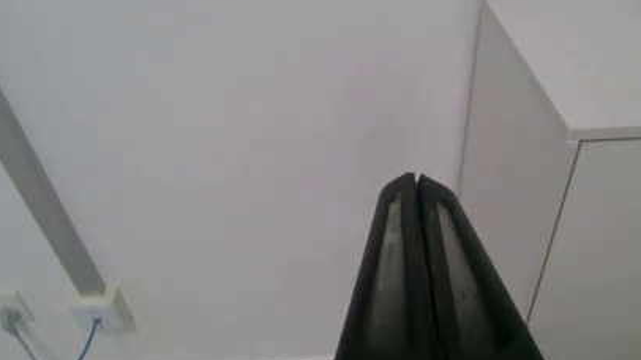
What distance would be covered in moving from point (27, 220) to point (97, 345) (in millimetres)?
362

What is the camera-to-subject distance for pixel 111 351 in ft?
3.753

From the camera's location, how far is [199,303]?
3.422 feet

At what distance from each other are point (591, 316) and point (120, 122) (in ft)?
2.220

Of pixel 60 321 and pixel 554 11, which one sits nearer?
pixel 554 11

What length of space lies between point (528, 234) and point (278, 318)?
2.201 feet

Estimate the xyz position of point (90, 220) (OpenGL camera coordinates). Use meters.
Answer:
(-0.379, -0.069, -0.907)

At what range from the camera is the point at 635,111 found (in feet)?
1.330

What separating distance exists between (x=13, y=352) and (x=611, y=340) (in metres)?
1.168

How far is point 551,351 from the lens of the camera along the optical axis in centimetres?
57.8

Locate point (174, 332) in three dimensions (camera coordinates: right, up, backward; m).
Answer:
(-0.301, -0.319, -1.100)

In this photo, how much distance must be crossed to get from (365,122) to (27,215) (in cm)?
57.8

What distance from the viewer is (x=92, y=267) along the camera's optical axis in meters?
0.971

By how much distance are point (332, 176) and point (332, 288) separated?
10.91 inches

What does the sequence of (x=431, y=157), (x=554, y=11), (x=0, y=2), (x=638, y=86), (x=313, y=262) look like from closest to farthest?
1. (x=638, y=86)
2. (x=554, y=11)
3. (x=0, y=2)
4. (x=431, y=157)
5. (x=313, y=262)

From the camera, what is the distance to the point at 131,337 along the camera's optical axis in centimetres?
111.2

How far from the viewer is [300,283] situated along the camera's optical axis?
100.4 cm

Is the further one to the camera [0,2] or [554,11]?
[0,2]

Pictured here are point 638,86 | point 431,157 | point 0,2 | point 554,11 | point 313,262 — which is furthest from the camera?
point 313,262

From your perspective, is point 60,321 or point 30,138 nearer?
point 30,138

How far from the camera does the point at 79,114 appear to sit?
78.3 cm

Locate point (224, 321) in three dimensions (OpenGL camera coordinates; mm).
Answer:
(-193, -291, -1077)

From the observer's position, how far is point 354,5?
2.213 feet
